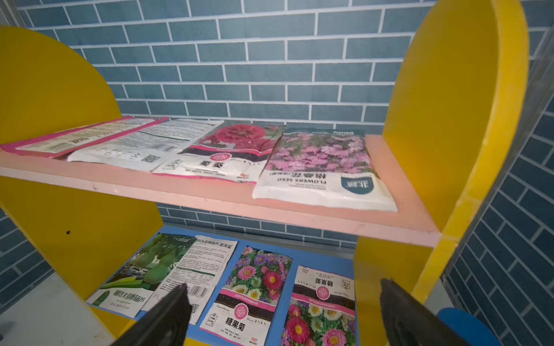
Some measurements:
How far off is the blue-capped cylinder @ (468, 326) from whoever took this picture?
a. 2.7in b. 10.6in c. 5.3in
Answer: b
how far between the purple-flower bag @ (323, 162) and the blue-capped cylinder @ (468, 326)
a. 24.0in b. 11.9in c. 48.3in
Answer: b
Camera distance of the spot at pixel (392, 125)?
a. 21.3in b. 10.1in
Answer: b
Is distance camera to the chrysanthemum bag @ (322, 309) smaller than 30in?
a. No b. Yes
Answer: b
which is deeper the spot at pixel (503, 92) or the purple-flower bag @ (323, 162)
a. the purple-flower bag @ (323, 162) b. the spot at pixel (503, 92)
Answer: a
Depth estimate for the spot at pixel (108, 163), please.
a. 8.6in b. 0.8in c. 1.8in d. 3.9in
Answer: a
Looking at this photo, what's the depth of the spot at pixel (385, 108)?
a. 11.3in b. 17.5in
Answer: b
